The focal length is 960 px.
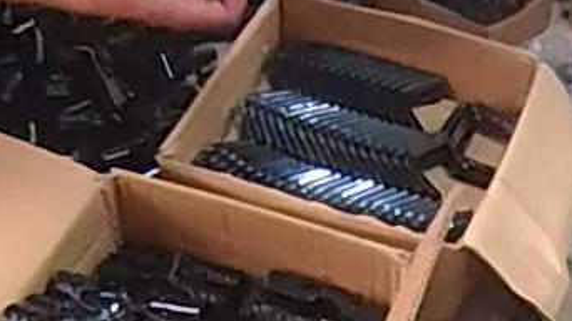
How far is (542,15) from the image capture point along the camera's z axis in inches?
46.26

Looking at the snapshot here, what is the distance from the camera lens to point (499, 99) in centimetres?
108.2

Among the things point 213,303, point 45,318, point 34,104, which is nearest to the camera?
point 45,318

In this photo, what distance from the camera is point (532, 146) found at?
0.937 meters

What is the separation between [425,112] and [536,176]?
7.71 inches

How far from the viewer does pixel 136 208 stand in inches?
37.84

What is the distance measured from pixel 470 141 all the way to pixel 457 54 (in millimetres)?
106

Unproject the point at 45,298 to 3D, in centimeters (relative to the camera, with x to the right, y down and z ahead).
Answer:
(-20.9, 12.1, 85.6)

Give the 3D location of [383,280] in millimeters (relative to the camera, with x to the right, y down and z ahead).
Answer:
(90, 111, 885)

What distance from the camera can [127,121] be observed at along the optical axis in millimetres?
1092

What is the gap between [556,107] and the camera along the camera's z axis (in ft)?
3.256

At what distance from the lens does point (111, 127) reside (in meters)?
1.081

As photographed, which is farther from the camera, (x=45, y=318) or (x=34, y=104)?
(x=34, y=104)

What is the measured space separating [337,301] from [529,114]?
274mm

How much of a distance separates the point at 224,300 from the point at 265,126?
0.813ft

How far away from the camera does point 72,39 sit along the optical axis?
118.2cm

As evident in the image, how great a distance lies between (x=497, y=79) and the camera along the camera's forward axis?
1073 millimetres

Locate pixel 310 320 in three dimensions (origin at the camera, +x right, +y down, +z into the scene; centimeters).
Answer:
(2.2, 14.6, 87.5)

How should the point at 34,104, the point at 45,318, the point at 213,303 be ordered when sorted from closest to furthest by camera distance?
the point at 45,318 < the point at 213,303 < the point at 34,104

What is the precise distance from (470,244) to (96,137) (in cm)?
42.7

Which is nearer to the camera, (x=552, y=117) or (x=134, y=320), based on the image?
(x=134, y=320)

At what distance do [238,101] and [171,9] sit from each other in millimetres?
204

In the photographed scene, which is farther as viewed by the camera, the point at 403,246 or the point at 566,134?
the point at 566,134
